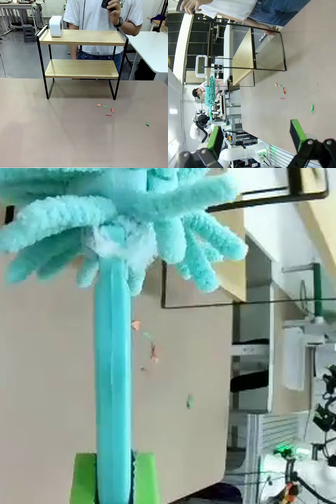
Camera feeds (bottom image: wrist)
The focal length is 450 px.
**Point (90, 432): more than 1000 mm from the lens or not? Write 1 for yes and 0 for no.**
0

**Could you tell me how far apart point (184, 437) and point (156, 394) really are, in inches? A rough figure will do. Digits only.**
6

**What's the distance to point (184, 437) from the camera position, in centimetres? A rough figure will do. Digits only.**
93

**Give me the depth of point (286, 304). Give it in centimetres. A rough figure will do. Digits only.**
222

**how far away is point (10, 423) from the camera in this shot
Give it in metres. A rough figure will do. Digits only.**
0.50

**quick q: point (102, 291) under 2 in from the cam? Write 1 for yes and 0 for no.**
0

